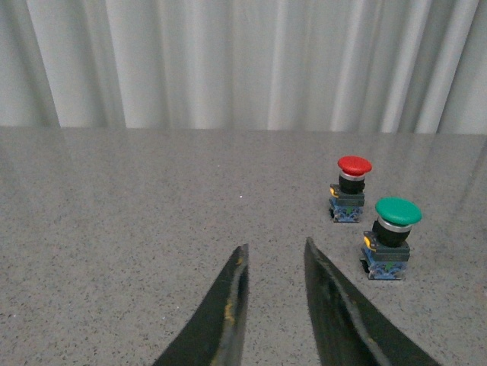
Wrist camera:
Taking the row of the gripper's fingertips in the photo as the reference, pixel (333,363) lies below it.
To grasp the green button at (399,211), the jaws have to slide right.
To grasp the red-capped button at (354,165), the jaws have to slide right.
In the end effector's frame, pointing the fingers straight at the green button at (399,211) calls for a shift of 13 cm right and 8 cm down.
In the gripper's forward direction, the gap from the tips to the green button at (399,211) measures 14 cm.
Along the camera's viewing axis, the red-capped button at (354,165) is 34 cm out.
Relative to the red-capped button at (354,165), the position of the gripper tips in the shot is lower.
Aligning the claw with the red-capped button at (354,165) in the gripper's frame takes 12 cm right and 8 cm down.
